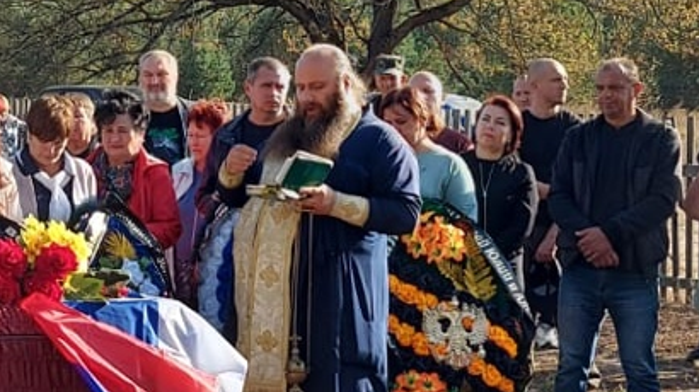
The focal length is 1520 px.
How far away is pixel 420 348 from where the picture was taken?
20.3ft

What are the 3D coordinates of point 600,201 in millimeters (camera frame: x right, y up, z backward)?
(1067, -29, -6698)

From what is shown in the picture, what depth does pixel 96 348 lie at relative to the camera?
4.04 m

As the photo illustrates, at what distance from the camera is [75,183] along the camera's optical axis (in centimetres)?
608

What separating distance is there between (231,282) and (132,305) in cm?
94

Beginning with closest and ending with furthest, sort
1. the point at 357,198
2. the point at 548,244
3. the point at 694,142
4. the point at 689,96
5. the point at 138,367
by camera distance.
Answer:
the point at 138,367, the point at 357,198, the point at 548,244, the point at 694,142, the point at 689,96

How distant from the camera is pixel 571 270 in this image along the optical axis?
683 cm

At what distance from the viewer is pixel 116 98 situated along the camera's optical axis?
6.39 m

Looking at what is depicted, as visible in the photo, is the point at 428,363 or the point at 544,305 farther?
the point at 544,305

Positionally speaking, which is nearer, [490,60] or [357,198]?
[357,198]

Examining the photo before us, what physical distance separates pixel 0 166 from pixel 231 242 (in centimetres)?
93

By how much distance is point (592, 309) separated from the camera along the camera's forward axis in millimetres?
6767

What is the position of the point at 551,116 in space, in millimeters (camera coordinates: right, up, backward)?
(1119, 440, -8741)

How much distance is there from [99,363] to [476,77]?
46.0 ft

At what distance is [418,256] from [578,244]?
822 mm

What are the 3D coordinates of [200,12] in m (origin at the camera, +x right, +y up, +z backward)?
(-1.64, 2.03, -16.80)

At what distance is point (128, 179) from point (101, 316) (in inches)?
81.5

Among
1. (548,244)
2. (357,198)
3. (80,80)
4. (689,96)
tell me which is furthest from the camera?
(689,96)

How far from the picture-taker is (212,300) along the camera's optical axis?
532 centimetres

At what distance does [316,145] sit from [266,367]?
0.75 metres

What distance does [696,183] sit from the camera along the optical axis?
277 inches

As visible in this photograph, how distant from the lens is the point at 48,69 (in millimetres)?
16537

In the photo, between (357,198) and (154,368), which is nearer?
(154,368)
